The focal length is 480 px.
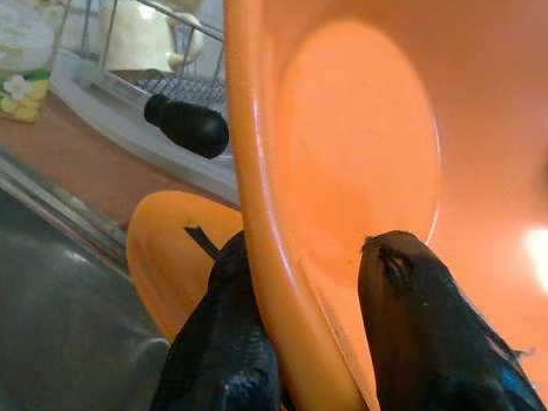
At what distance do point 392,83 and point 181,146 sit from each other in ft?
0.932

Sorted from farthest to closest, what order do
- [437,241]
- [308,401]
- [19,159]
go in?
[19,159]
[437,241]
[308,401]

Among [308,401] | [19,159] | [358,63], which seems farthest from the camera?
[19,159]

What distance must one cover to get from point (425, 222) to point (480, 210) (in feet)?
0.088

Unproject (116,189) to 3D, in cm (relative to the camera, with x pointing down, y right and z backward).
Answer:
(-1.1, -11.4, -34.7)

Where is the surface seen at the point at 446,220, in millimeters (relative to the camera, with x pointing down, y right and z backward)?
(6, 65, -179)

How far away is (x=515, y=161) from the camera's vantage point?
0.608 feet

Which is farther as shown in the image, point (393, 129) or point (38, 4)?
point (38, 4)

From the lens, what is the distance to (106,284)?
0.260 m

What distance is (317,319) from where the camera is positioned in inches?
2.50

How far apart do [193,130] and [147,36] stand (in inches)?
5.65

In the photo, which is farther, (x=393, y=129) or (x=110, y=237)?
(x=110, y=237)

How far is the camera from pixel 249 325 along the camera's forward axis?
0.207 ft

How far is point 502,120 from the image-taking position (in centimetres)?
18.3

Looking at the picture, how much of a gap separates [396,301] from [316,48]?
81 millimetres

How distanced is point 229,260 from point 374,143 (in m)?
0.090

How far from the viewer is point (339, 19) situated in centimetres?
13.3

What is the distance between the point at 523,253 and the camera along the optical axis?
18.3 centimetres

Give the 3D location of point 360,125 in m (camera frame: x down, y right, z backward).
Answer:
(-0.024, 0.027, -0.145)

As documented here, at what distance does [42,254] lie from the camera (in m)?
0.272

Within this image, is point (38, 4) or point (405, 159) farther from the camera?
point (38, 4)

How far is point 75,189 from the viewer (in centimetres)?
32.5

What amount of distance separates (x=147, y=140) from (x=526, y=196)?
316mm
